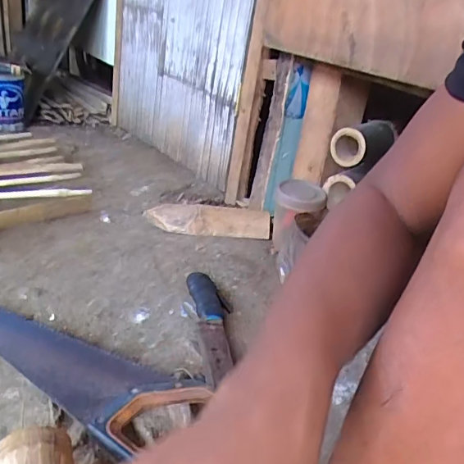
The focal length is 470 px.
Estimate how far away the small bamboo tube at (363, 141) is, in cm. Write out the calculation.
Edge pixels: (329, 153), (397, 135)
Physical size ≈ 15.0 cm
Size in pixels = sqrt((397 - 329)^2 + (153 - 135)^2) = 70 px
Depth = focal length * physical size / size in pixels = 470 * 15.0 / 70 = 100.7 cm
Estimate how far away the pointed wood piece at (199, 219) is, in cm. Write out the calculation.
Edge pixels: (144, 217), (270, 224)
Physical size ≈ 28.7 cm
Size in pixels = sqrt((270 - 144)^2 + (224 - 217)^2) = 126 px
Depth = focal length * physical size / size in pixels = 470 * 28.7 / 126 = 107.1 cm
